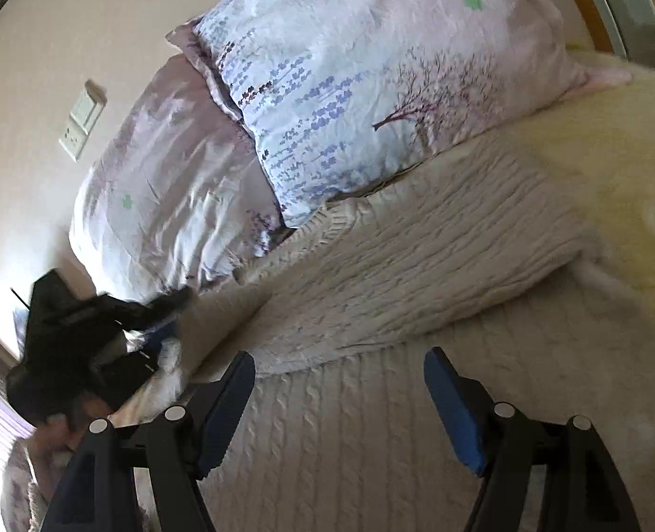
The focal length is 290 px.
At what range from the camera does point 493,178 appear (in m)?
0.187

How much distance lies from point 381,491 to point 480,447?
0.238 feet

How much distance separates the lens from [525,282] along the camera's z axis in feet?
0.408

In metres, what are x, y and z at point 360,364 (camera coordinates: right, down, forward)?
(0.019, 0.058, 0.164)

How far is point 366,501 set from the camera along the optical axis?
10.2 cm

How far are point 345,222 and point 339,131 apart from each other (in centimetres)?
9.3

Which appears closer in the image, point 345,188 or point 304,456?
point 304,456

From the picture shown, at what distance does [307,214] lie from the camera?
0.324m

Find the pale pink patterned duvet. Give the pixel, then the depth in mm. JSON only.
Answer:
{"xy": [162, 175], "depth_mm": 349}

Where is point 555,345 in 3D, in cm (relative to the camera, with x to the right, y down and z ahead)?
(10.2, 3.5, 9.7)

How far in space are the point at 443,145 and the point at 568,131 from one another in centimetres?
13.0

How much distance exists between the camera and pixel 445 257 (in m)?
0.171

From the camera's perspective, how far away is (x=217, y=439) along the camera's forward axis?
7.3 cm

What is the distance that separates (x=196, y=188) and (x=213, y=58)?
0.639ft

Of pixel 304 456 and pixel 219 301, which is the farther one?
pixel 219 301

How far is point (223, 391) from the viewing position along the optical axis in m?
0.087

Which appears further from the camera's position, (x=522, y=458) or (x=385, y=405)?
(x=385, y=405)

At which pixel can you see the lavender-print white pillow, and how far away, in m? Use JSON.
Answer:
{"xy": [340, 99], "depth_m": 0.252}

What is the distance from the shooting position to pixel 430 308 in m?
0.155

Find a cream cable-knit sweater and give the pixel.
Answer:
[388,273]

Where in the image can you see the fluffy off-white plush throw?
[646,185]
